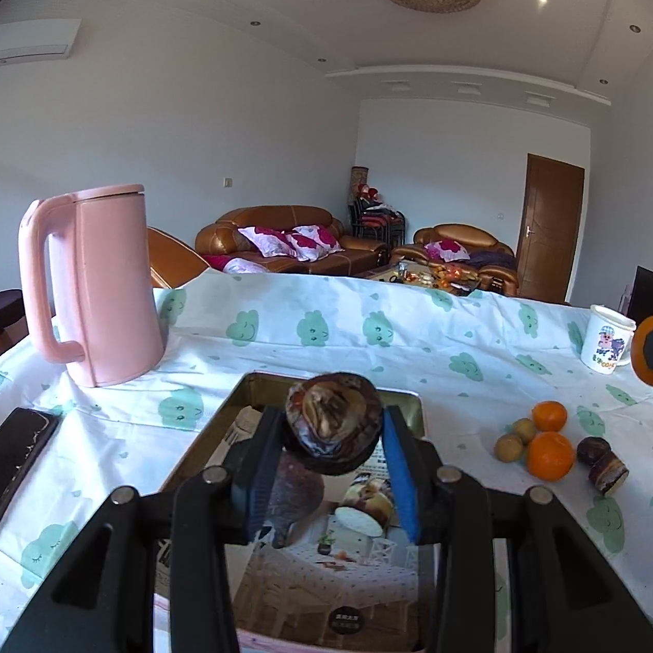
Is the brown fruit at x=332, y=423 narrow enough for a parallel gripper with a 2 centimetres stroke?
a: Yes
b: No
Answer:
b: No
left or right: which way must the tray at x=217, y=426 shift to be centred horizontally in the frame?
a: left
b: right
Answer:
b: right
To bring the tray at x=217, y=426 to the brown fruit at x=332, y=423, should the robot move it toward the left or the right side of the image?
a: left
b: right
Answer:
b: right
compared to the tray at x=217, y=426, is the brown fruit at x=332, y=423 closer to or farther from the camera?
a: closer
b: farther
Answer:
a: closer
